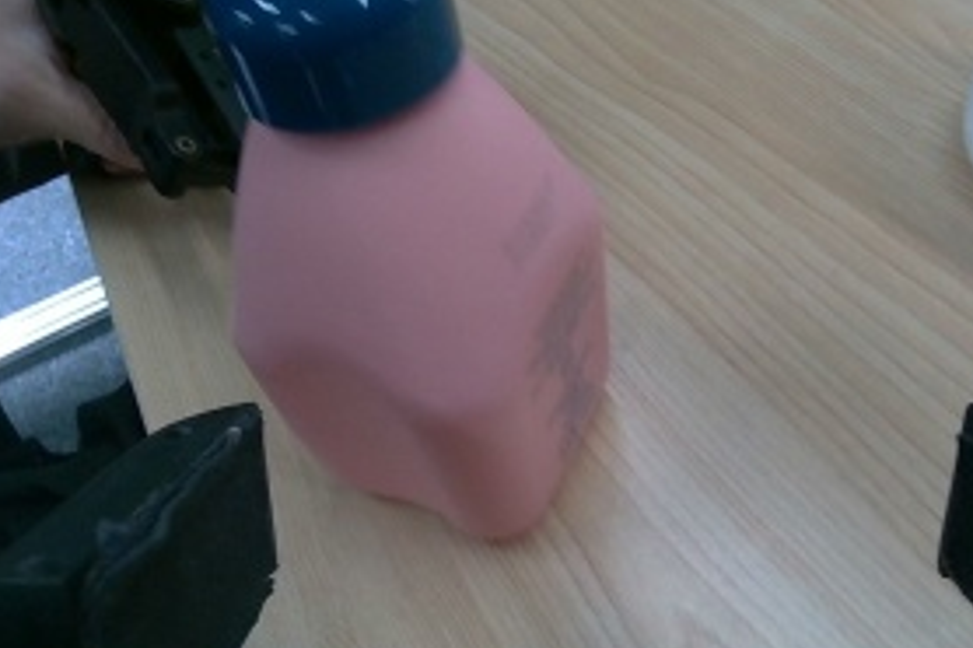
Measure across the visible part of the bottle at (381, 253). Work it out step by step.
Actual size ≈ 7.3 cm
Edge pixels: (235, 265), (601, 236)
Size in the image = √((601 − 235)² + (265 − 236)²) = 367 px
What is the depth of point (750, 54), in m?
0.309
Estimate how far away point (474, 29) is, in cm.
34.7
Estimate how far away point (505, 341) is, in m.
0.141
